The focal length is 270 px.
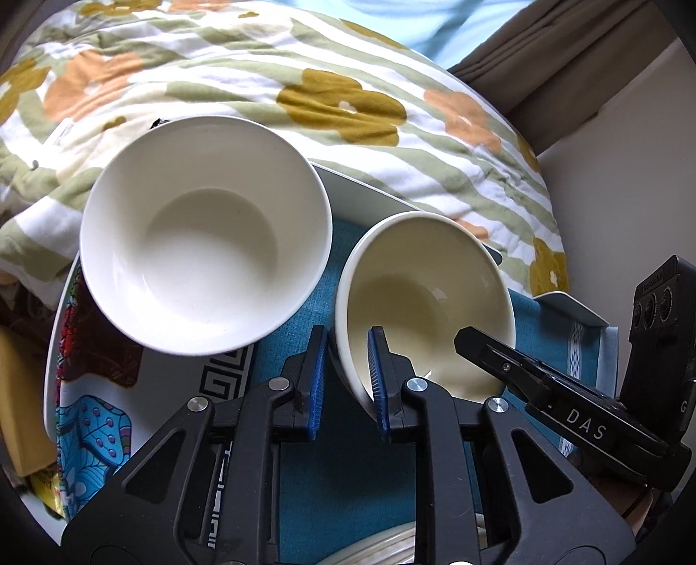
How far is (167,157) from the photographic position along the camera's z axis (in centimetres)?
10.2

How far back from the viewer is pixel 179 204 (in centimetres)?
12.7

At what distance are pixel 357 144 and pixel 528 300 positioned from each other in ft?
1.25

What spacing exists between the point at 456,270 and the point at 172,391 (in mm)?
174

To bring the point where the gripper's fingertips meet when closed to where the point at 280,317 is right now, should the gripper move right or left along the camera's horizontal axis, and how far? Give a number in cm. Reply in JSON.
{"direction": "left", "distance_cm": 2.4}

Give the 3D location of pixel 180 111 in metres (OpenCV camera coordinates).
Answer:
(-0.279, -0.265, 0.327)

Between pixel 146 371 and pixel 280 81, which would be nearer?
pixel 146 371

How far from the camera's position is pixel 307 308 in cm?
15.2

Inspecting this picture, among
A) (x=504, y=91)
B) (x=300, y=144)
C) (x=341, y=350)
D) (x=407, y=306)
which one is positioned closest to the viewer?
(x=341, y=350)

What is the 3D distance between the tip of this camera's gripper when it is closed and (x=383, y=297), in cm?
3.6

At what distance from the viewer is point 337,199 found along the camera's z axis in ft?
0.53

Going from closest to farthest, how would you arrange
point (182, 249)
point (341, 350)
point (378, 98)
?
point (341, 350), point (182, 249), point (378, 98)

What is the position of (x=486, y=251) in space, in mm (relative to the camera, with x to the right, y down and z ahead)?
(80, -10, 138)

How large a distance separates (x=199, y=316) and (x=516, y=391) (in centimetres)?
17.2

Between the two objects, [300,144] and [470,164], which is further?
[470,164]

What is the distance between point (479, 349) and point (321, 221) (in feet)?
0.35

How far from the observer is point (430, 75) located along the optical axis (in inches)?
25.87

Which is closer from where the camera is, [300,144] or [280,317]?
[280,317]

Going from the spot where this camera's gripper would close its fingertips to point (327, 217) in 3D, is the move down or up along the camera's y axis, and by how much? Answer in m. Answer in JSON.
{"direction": "up", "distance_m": 0.057}

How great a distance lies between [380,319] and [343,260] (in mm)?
44

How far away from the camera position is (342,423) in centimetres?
13.9

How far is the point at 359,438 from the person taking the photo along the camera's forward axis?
13.9 cm

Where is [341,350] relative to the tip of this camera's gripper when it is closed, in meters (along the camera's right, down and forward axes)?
(-0.002, -0.005, -0.038)

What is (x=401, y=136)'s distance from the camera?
513 mm

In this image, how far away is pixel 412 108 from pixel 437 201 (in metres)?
0.29

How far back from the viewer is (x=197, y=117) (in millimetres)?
99

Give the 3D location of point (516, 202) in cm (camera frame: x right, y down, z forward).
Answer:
(50.2, -19.7, 65.8)
